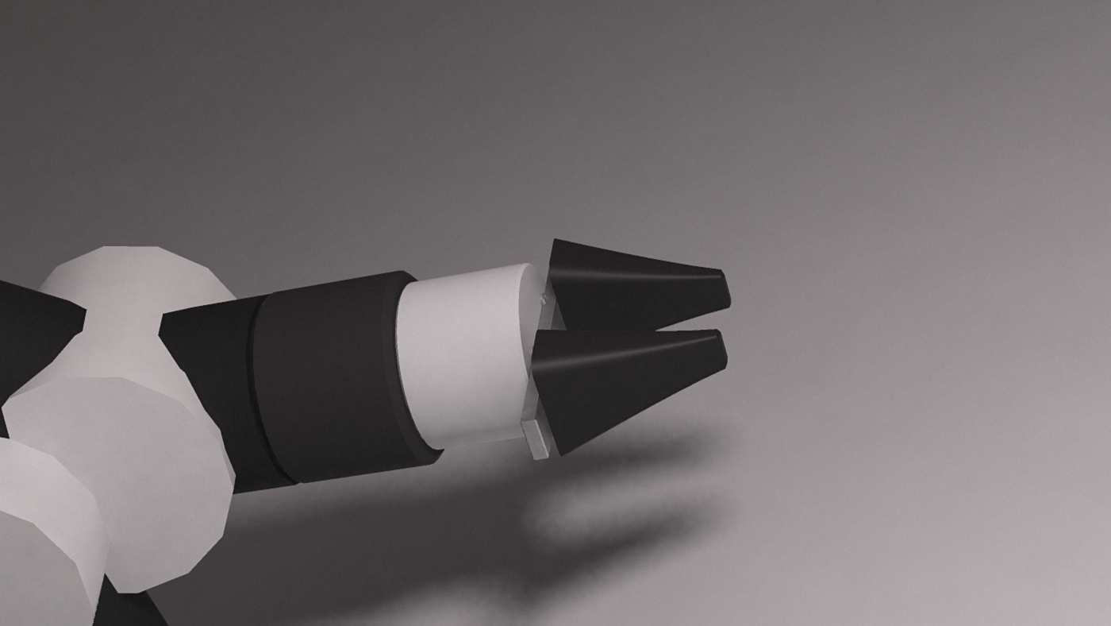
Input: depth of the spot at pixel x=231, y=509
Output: Approximately 104.4 centimetres
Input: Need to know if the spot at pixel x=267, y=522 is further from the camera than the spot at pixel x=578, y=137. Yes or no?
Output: No
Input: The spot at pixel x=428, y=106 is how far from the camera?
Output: Approximately 139.9 centimetres
